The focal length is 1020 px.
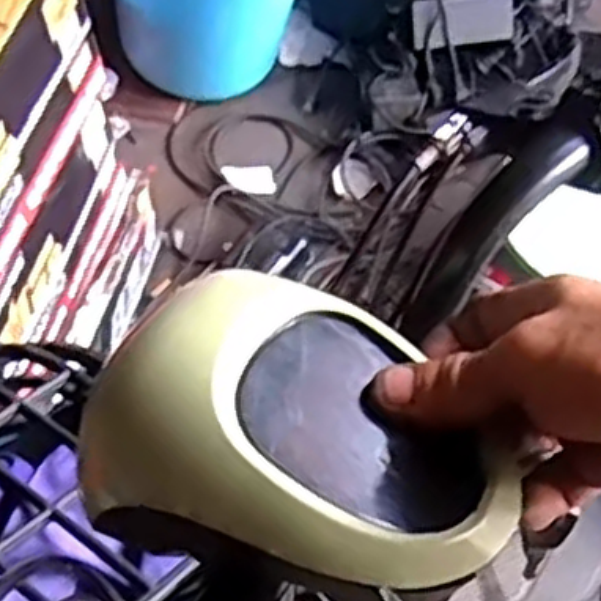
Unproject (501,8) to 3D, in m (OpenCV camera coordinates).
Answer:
(0.297, -0.428, 1.557)

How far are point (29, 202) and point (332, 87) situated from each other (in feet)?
2.395

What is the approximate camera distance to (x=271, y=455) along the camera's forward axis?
32.8 cm

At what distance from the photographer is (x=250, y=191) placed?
158.5 cm

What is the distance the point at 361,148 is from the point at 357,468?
4.236ft

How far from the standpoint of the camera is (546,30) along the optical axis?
1563 mm

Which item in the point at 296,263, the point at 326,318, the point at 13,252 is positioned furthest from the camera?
the point at 296,263

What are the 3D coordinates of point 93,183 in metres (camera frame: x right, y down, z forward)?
(-0.261, -0.146, 1.316)

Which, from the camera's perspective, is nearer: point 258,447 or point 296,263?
point 258,447

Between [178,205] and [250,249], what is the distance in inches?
6.90

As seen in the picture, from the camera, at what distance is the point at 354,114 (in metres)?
1.625

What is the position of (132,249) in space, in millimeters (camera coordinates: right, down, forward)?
(-226, -67, 1396)

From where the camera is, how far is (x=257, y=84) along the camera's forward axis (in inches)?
66.35

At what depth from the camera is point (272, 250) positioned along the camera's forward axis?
149.1cm

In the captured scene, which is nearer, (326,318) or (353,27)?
(326,318)

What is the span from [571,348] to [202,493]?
126 millimetres

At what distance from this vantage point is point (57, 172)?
1.191m

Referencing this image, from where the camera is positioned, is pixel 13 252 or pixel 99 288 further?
pixel 99 288

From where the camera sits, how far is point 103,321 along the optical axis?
4.446 ft

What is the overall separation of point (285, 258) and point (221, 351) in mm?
1153

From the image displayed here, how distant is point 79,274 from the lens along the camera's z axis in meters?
1.315

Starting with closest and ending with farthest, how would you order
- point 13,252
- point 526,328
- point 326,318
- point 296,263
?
point 526,328, point 326,318, point 13,252, point 296,263

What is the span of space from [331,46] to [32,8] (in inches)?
29.31
